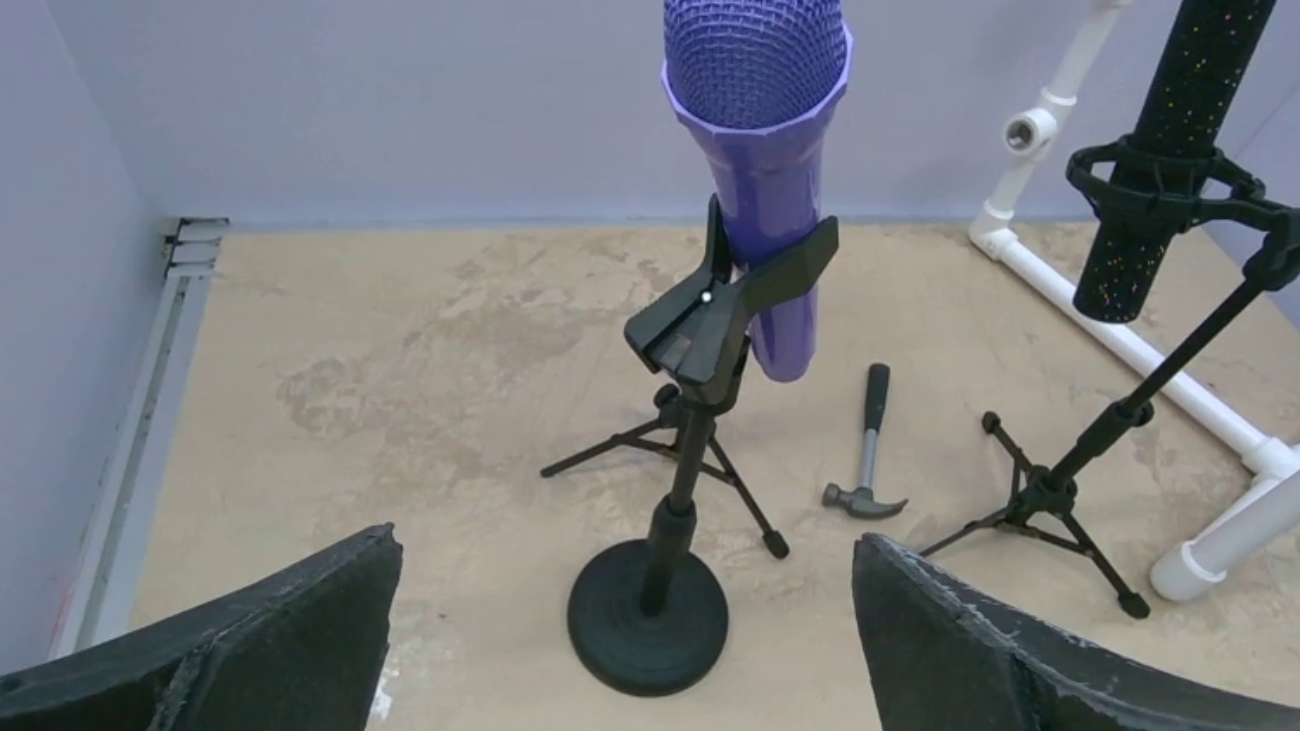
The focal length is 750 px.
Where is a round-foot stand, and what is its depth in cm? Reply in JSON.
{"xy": [647, 655], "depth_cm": 48.1}
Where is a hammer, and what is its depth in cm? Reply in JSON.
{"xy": [856, 500], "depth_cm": 57.7}
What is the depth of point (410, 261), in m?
0.692
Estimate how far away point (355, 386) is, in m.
0.598
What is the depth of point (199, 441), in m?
0.548
